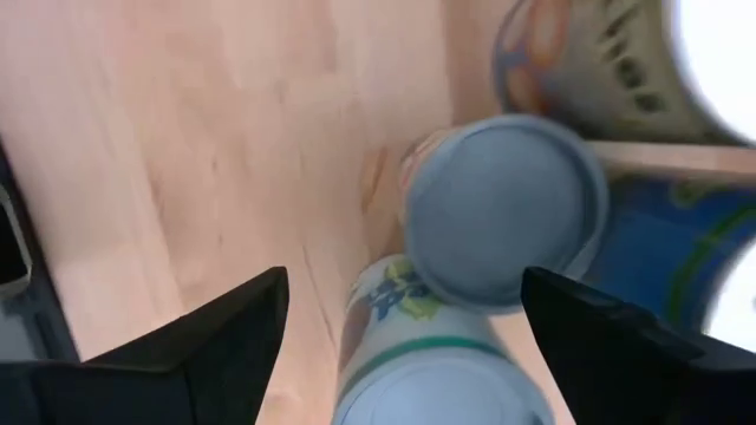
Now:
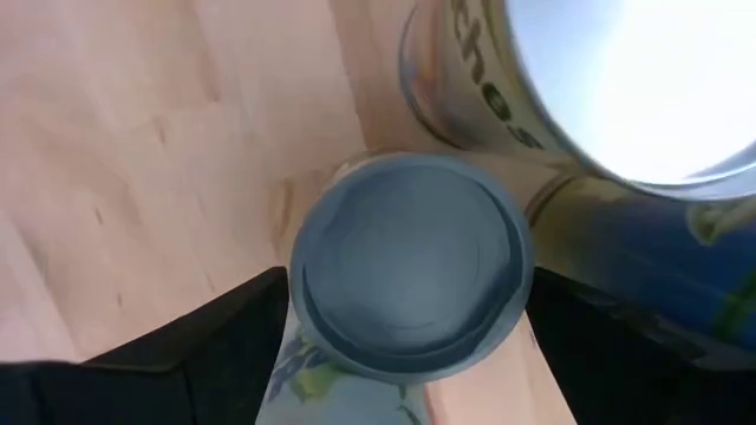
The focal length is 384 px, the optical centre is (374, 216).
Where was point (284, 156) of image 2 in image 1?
[382, 128]
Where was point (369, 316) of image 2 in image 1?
[468, 259]
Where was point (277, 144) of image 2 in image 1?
[377, 117]
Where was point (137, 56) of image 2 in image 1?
[271, 28]
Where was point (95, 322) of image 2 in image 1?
[195, 258]
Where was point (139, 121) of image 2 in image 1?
[264, 83]
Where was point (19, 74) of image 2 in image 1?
[171, 35]
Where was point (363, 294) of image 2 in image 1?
[466, 239]
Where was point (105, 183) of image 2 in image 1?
[225, 135]
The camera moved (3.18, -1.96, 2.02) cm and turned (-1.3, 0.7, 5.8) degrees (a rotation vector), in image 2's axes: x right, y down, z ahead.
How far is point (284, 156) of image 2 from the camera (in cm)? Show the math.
Match in image 1: (382, 128)
Lens distortion: small
Corrected for the turn = (382, 128) rotated by (1.3, -0.7, -5.8) degrees = (368, 119)
Shift in x = 368 − 284 = 84 px
Pixels from centre = 368 − 374 = -6 px
Depth = (focal length × move right − pixels from centre × move ahead) / shift = (384 × 3.18 − (-6) × 2.02) / 84 = (1221.12 − (-12.12)) / 84 = 1233.24 / 84 = 14.7 cm
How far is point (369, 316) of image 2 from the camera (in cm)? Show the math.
Match in image 1: (468, 259)
Lens distortion: small
Corrected for the turn = (468, 259) rotated by (1.3, -0.7, -5.8) degrees = (466, 241)
Shift in x = 466 − 369 = 97 px
Pixels from centre = 466 − 374 = 92 px
Depth = (focal length × move right − pixels from centre × move ahead) / shift = (384 × 3.18 − 92 × 2.02) / 97 = (1221.12 − 185.84) / 97 = 1035.28 / 97 = 10.7 cm
